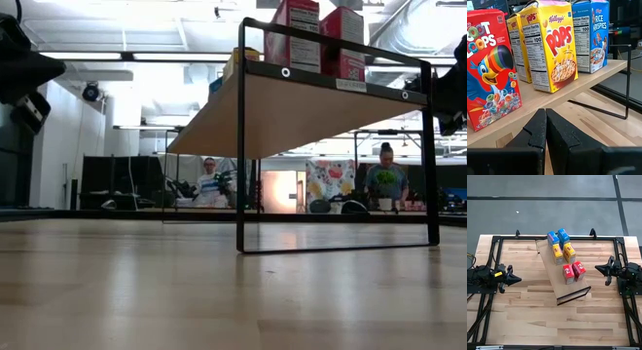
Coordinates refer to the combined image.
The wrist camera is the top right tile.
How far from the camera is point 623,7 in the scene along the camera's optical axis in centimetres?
432.0

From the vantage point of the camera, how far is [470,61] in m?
0.147

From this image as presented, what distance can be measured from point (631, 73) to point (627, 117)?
122.37 inches

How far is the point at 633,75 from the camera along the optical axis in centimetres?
314.7

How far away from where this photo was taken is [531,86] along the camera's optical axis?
0.281 m

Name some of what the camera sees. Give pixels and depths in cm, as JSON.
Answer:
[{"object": "yellow box", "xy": [555, 46], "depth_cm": 23.0}, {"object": "red box", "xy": [477, 68], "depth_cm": 15.4}, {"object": "blue box", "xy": [594, 31], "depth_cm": 28.5}]

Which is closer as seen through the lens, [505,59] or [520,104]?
[505,59]

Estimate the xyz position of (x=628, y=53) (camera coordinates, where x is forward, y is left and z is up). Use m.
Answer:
(0.361, -0.155, 0.072)

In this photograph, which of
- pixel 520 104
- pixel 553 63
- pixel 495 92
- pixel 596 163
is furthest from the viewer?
pixel 553 63

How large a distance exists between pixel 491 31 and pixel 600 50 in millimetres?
217

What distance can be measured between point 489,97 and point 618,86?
2819mm

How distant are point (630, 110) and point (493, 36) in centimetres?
40.9

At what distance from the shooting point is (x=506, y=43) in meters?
0.180

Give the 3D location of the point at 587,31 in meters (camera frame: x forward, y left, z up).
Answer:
(0.277, -0.055, 0.095)

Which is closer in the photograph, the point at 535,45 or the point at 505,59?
the point at 505,59

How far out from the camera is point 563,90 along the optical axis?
25.0 cm

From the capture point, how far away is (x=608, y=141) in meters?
0.350

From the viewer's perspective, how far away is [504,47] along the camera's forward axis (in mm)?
178
